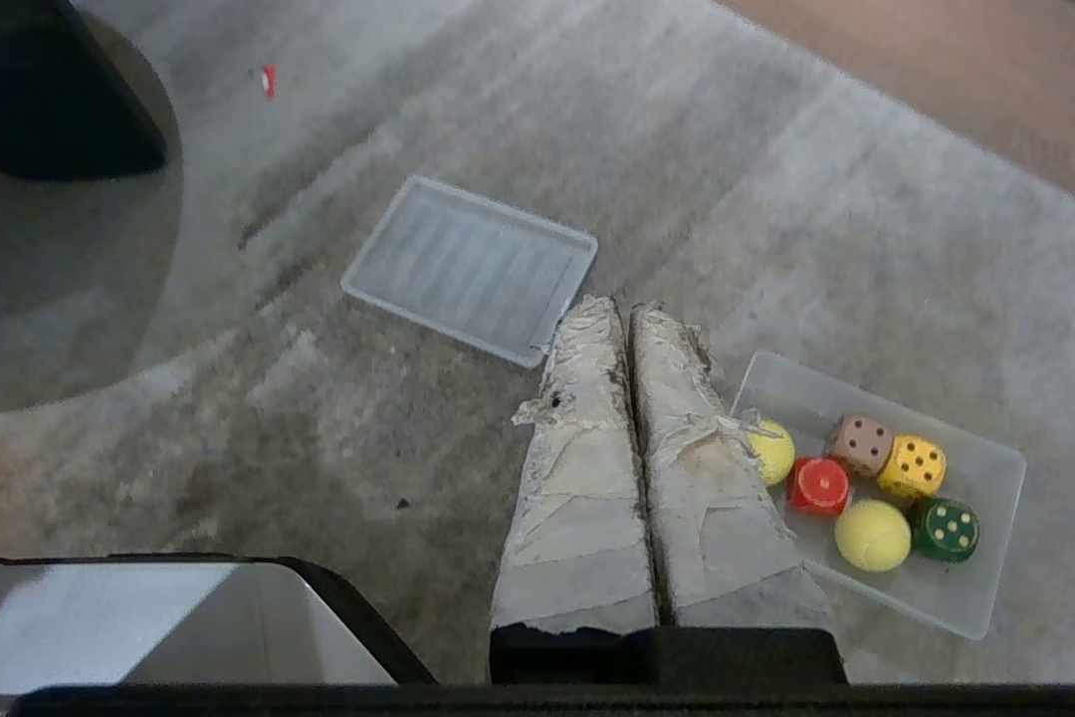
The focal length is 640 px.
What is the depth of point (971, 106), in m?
0.84
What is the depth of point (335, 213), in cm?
83.8
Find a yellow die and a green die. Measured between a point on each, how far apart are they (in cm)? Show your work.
Yellow die: at (913, 471), depth ≈ 61.1 cm
Green die: at (945, 531), depth ≈ 58.9 cm
Gap in the image plane ≈ 5.5 cm
Depth gap = 61.1 − 58.9 = 2.2 cm
Distance = √(gap in the image plane² + depth gap²) = √(5.5² + 2.2²) = 5.9 cm
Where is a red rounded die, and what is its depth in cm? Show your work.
Position in the image: (820, 481)
Opposite edges: (789, 483), (848, 489)
Size in pixels = √((848 − 789)² + (489 − 483)²) = 59 px
True size ≈ 5.6 cm
Depth = focal length × true size ÷ size in pixels = 640 × 5.6 ÷ 59 = 60.7 cm
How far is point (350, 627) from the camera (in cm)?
41.4
